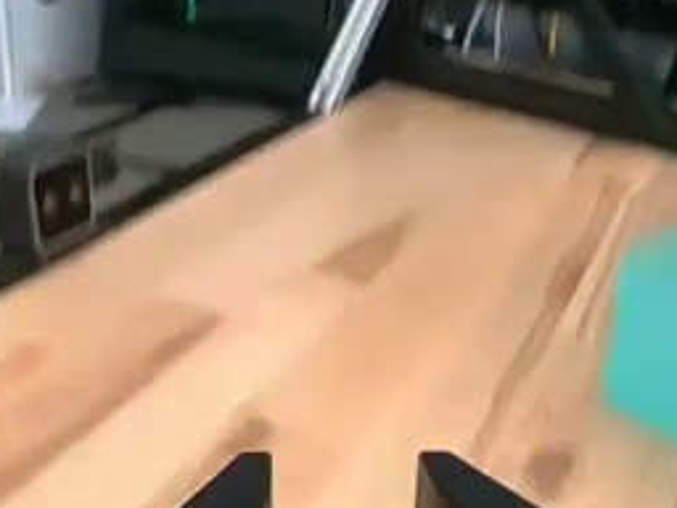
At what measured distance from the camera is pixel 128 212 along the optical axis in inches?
19.02

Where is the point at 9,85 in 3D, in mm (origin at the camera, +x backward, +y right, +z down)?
(-3170, -1230, -621)

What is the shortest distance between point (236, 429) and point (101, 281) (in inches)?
4.92

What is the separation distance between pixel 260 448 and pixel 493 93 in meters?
0.504

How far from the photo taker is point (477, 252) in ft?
1.645

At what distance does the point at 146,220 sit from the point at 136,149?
8.253 feet

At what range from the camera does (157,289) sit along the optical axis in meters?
0.415

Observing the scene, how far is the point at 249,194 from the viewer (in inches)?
20.88

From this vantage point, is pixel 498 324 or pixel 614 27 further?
pixel 614 27

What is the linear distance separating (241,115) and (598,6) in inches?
107.97

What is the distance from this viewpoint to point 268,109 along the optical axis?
3.456m

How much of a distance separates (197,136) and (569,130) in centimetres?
246.7

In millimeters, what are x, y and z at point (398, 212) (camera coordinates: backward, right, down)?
(-536, 35, -24)

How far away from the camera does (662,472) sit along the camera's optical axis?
0.345 m

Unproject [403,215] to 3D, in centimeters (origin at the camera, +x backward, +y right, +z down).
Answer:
(-53.3, 3.8, -2.2)

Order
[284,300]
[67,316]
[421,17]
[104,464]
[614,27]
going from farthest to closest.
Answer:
[421,17], [614,27], [284,300], [67,316], [104,464]

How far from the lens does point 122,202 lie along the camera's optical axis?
49.1cm

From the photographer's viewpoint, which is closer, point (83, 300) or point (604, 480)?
point (604, 480)

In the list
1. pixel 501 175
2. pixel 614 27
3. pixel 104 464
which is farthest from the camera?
pixel 614 27

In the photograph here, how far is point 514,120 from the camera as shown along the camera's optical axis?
0.733 m

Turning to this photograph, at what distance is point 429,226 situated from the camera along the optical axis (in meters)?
0.522

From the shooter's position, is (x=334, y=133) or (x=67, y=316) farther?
(x=334, y=133)
